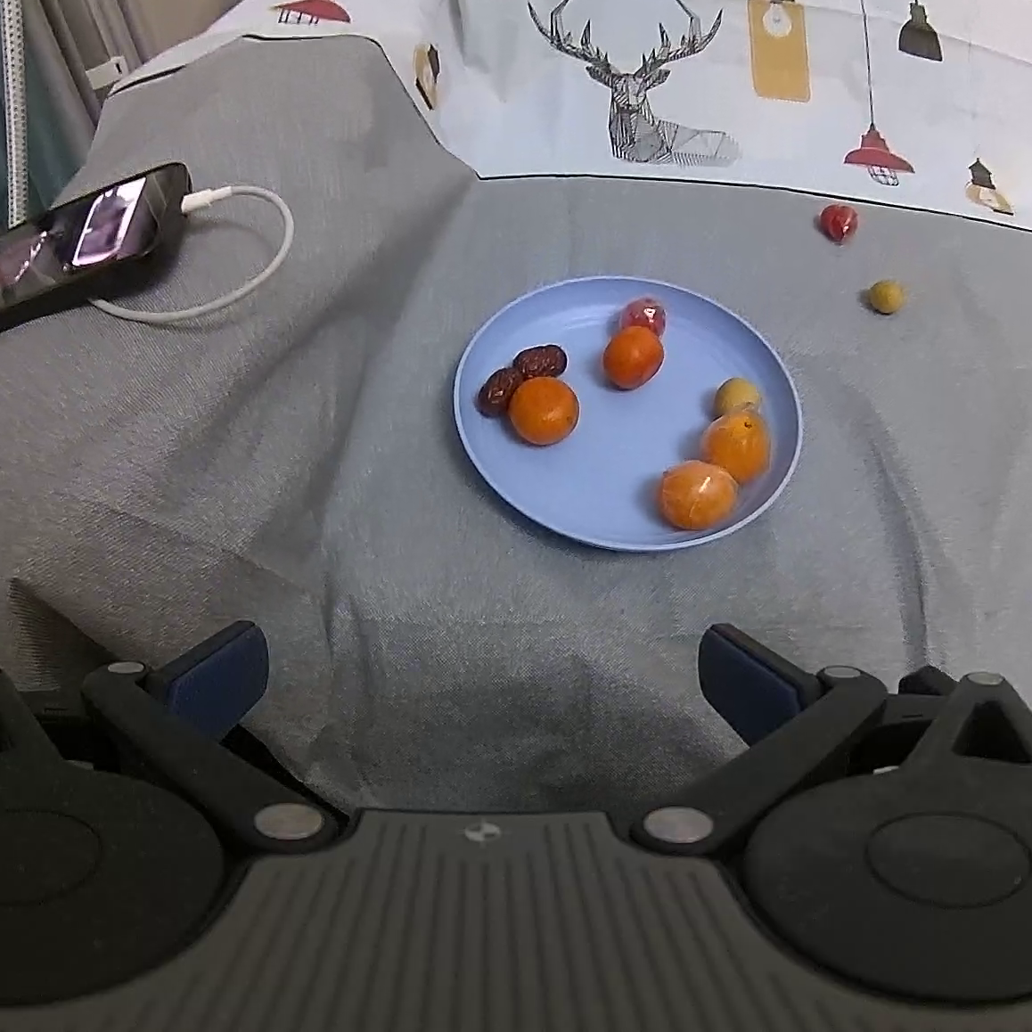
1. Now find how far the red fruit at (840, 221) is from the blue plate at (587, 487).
33.3 cm
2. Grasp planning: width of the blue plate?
20.0 cm
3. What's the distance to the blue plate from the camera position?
35.5 cm
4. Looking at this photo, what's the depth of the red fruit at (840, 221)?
46.0 cm
